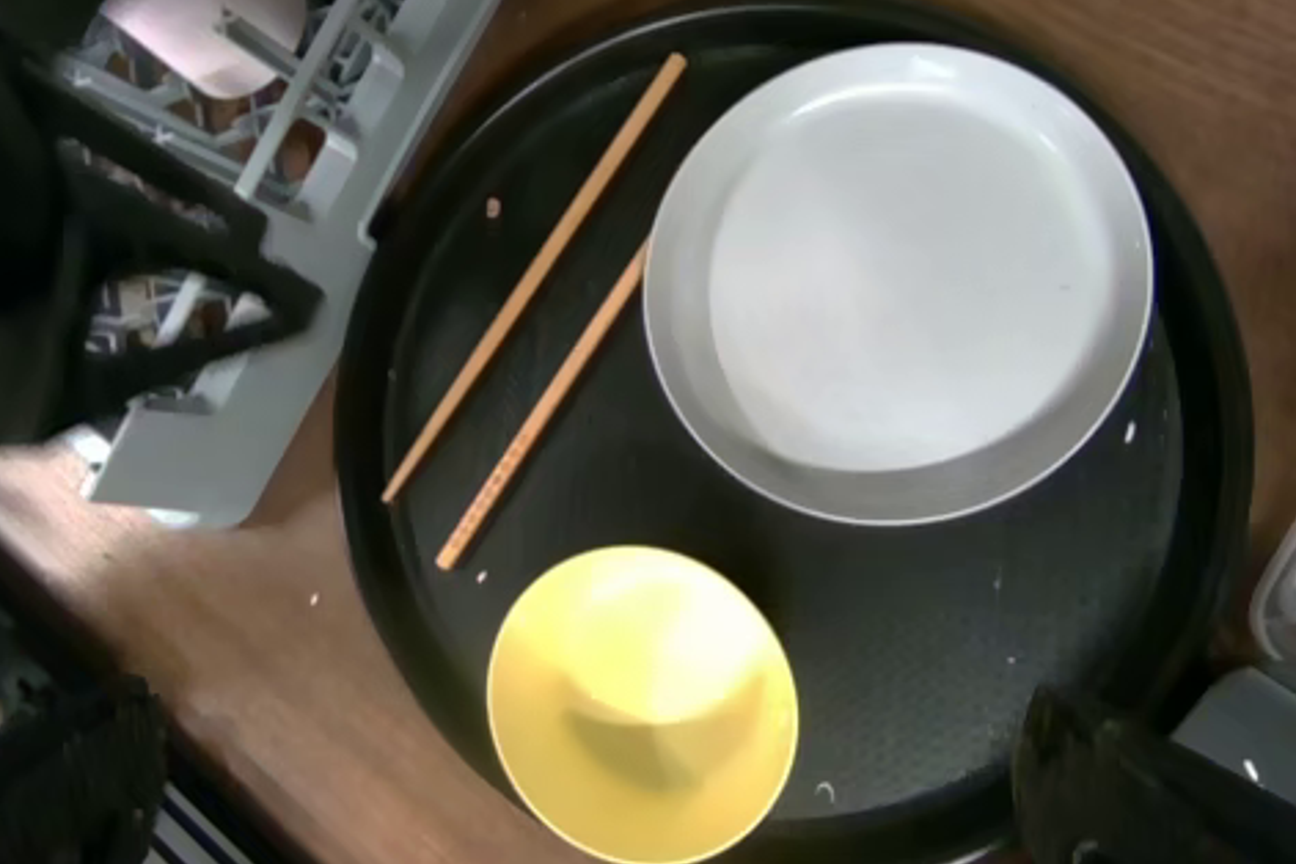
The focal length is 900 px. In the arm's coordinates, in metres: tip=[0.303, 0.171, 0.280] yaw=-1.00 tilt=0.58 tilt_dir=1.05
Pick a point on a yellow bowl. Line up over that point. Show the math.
Yellow bowl: pixel (642, 705)
Spot straight below the gripper: (785, 538)
Gap right in the image ≈ -0.060 m
Gap up in the image ≈ -0.072 m
Image right, in the arm's axes = (cos(yaw), sin(yaw)) = (cos(-1.00), sin(-1.00)) = (0.540, -0.841)
Image up, in the arm's axes = (-sin(yaw), cos(yaw)) = (0.841, 0.540)
Move = gap right · image right + gap up · image up = -0.060 · (0.540, -0.841) + (-0.072) · (0.841, 0.540) = (-0.093, 0.012) m
Goal = tip + move = (0.303, 0.171) + (-0.093, 0.012) = (0.210, 0.183) m
Distance to move = √((-0.093)² + 0.012²) = 0.094 m
Lined up already (within 0.02 m)? 0.094 ≥ 0.02, so no
